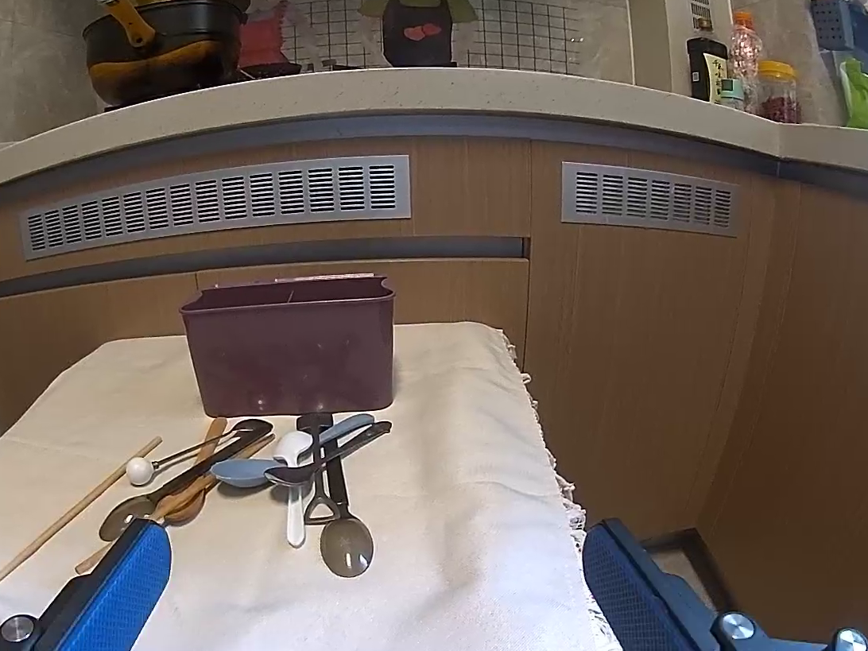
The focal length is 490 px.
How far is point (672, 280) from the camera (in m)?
0.591
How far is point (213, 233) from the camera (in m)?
0.595
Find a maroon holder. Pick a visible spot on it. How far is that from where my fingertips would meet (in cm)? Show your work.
Where the fingertips would meet: pixel (380, 512), depth ~ 12.9 cm
Maroon holder: pixel (310, 342), depth ~ 41.1 cm
Forward = object depth - fingertip depth = 41.1 - 12.9 = 28.2 cm
Right of the fingertips ~ -5.7 cm
Down from the fingertips ~ -6.6 cm
Total distance = sqrt(forward**2 + right**2 + down**2) = sqrt(28.2**2 + (-5.7)**2 + (-6.6)**2) = 29.5 cm
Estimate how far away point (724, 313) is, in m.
0.604
